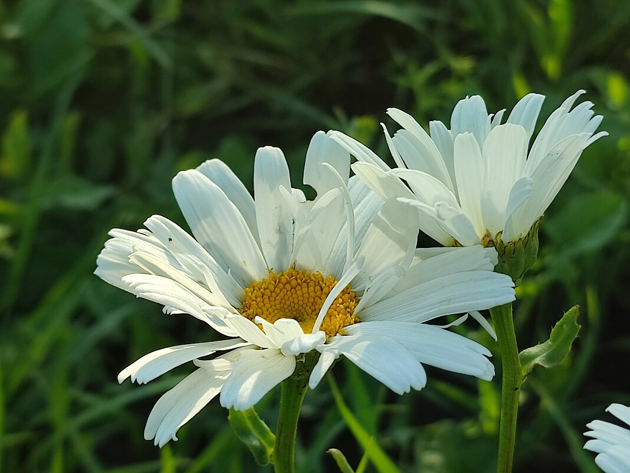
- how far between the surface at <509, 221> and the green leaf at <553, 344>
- 2.5 centimetres.
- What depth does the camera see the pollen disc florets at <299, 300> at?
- 24.8 centimetres.
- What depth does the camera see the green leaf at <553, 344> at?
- 22.9 centimetres.
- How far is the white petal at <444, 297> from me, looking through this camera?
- 22.0 centimetres.
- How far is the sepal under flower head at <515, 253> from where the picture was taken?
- 23.0 centimetres.
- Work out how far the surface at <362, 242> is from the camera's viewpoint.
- 24.7 centimetres.
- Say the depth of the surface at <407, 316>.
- 22.5 centimetres.
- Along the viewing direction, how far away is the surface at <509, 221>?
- 22.8 centimetres.
